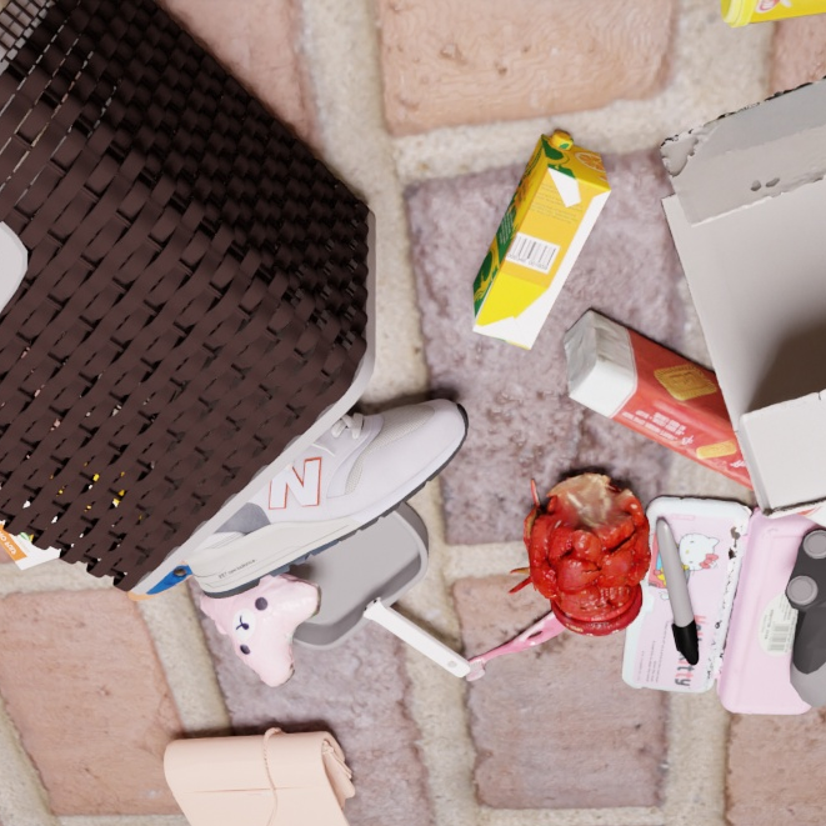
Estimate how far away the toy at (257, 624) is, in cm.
91.1
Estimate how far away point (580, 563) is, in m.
0.802
